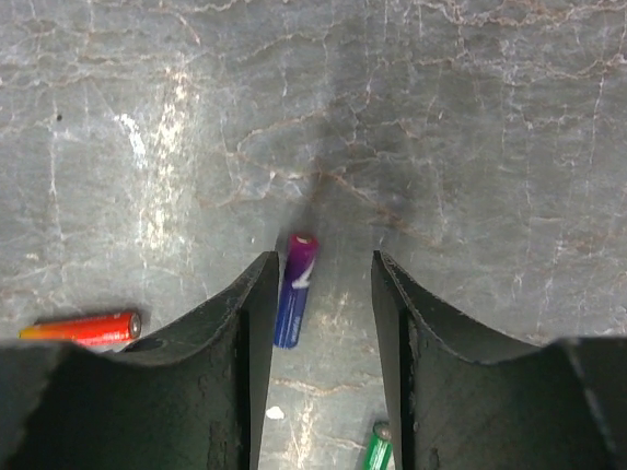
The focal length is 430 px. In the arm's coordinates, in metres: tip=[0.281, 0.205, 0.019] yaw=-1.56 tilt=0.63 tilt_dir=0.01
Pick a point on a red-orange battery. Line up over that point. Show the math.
Red-orange battery: at (120, 327)
Spot straight below the gripper: (323, 252)
Gap right in the image ≈ -0.073 m
Gap up in the image ≈ -0.025 m
Image right, in the arm's axes = (cos(yaw), sin(yaw)) = (cos(-1.56), sin(-1.56)) = (0.011, -1.000)
Image up, in the arm's axes = (-sin(yaw), cos(yaw)) = (1.000, 0.011)
Move = gap right × image right + gap up × image up = -0.073 × (0.011, -1.000) + (-0.025) × (1.000, 0.011) = (-0.026, 0.073) m
Target = tip + move = (0.281, 0.205) + (-0.026, 0.073) = (0.255, 0.278) m
Distance to move = √((-0.026)² + 0.073²) = 0.077 m
Lined up before moving (within 0.02 m)? 0.077 ≥ 0.02, so no
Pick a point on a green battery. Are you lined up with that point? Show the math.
Green battery: at (379, 454)
Spot straight below the gripper: (323, 252)
Gap right in the image ≈ 0.023 m
Gap up in the image ≈ -0.086 m
Image right, in the arm's axes = (cos(yaw), sin(yaw)) = (cos(-1.56), sin(-1.56)) = (0.011, -1.000)
Image up, in the arm's axes = (-sin(yaw), cos(yaw)) = (1.000, 0.011)
Move = gap right × image right + gap up × image up = 0.023 × (0.011, -1.000) + (-0.086) × (1.000, 0.011) = (-0.086, -0.024) m
Target = tip + move = (0.281, 0.205) + (-0.086, -0.024) = (0.195, 0.181) m
Distance to move = √((-0.086)² + (-0.024)²) = 0.089 m
Lined up (within 0.02 m)? 0.089 ≥ 0.02, so no
